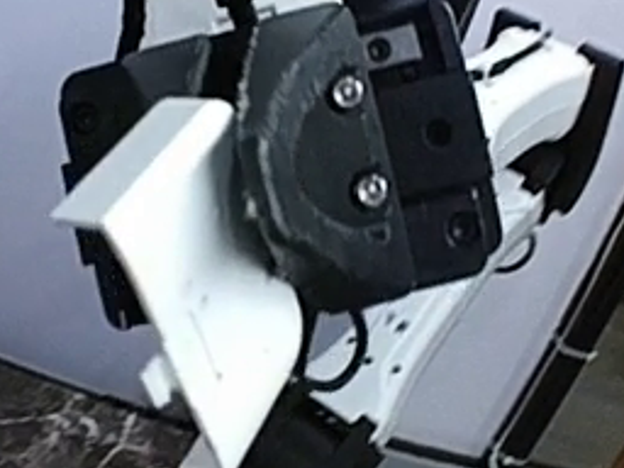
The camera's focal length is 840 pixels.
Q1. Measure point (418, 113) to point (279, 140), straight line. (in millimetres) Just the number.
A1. 70

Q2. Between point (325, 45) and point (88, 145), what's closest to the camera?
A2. point (325, 45)

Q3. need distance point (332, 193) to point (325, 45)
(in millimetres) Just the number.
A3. 30

